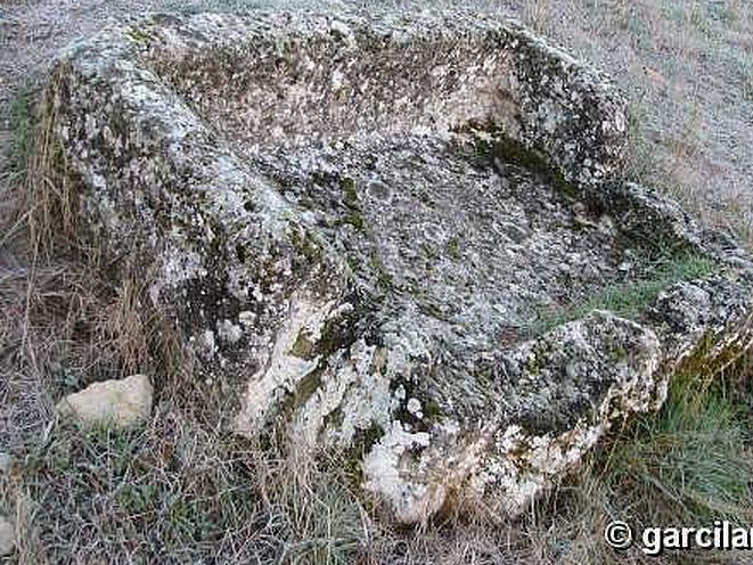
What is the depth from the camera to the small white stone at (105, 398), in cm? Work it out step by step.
Opposite edges: (57, 411), (153, 392)
Actual size parallel to the image plane ≈ 27.2 cm
Size in the image = √((153 − 57)² + (411 − 392)²) = 98 px
Focal length ≈ 870 px
Distance = focal length × actual size ÷ size in the image = 870 × 27.2 ÷ 98 = 241.5 cm
